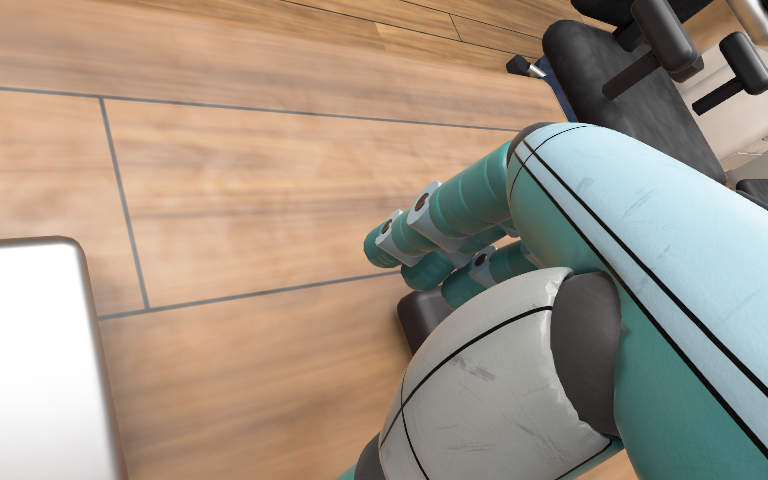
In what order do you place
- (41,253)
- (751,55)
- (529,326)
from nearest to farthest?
(529,326), (41,253), (751,55)

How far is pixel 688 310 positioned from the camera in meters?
0.070

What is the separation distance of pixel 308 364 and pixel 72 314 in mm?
132

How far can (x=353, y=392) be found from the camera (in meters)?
0.325

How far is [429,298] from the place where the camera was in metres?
0.351

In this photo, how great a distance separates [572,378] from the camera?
0.083m

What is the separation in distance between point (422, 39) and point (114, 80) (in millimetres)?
1819

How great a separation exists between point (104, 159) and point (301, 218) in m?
0.118

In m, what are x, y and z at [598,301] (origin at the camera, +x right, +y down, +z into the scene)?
(0.033, 0.009, 0.084)

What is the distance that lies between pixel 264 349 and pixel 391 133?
218 mm

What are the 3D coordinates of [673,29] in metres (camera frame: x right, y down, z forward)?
(0.549, -0.399, 1.043)

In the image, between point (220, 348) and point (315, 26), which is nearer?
point (220, 348)

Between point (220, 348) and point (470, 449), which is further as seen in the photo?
point (220, 348)

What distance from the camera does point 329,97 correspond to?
424mm

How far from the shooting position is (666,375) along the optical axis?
69mm

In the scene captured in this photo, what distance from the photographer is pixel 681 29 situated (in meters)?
1.046

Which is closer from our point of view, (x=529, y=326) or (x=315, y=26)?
(x=529, y=326)

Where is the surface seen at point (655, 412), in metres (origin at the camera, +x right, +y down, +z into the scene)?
(0.034, 0.022, 0.069)

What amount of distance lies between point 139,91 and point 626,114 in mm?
1110

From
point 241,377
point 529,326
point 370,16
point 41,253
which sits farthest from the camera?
point 370,16

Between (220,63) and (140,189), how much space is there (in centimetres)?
12.0

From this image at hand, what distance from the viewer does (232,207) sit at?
33.2 cm

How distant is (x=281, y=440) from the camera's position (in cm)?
28.8
